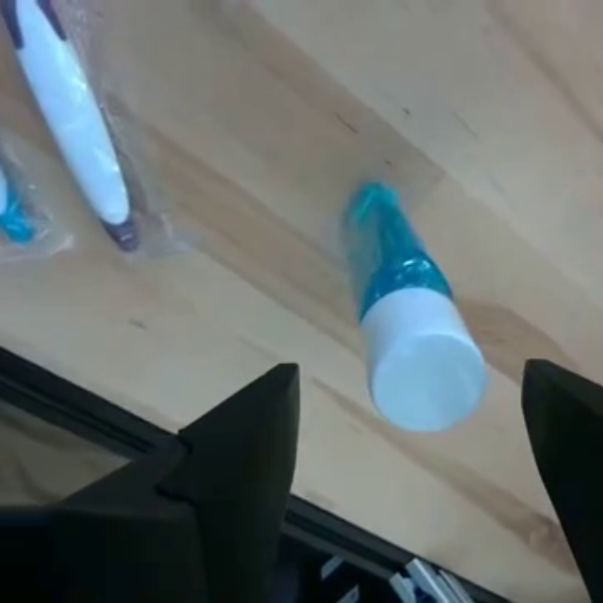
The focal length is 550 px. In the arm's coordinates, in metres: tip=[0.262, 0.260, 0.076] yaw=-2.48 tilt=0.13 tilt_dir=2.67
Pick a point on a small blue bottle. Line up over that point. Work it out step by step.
Small blue bottle: at (399, 319)
Spot straight below the gripper: (423, 388)
Error right in the image ≈ -0.005 m
Error up in the image ≈ 0.014 m
Image right, in the arm's axes = (cos(yaw), sin(yaw)) = (cos(-2.48), sin(-2.48)) = (-0.789, -0.614)
Image up, in the arm's axes = (-sin(yaw), cos(yaw)) = (0.614, -0.789)
Move = error right · image right + error up · image up = -0.005 · (-0.789, -0.614) + 0.014 · (0.614, -0.789) = (0.013, -0.008) m
Goal = tip + move = (0.262, 0.260) + (0.013, -0.008) = (0.275, 0.252) m
Distance to move = √(0.013² + (-0.008)²) = 0.015 m
Lined up before moving (within 0.02 m)? 0.015 < 0.02, so yes
